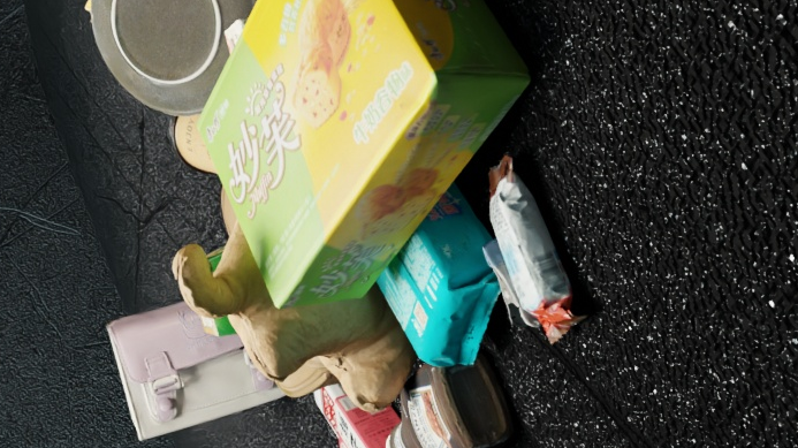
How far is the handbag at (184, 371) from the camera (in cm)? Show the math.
Endpoints: (137, 435), (283, 392)
Actual size ≈ 18.1 cm
Apparent size = √((283 - 137)² + (435 - 392)²) = 152 px
Focal length ≈ 1060 px
Depth = focal length · actual size / apparent size = 1060 · 18.1 / 152 = 126.2 cm
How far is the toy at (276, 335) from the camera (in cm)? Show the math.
Endpoints: (171, 265), (411, 372)
Actual size ≈ 18.4 cm
Apparent size = √((411 - 171)² + (372 - 265)²) = 263 px
Depth = focal length · actual size / apparent size = 1060 · 18.4 / 263 = 74.2 cm
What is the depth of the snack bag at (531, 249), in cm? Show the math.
Endpoints: (491, 169), (562, 338)
Actual size ≈ 10.1 cm
Apparent size = √((562 - 491)² + (338 - 169)²) = 183 px
Depth = focal length · actual size / apparent size = 1060 · 10.1 / 183 = 58.5 cm
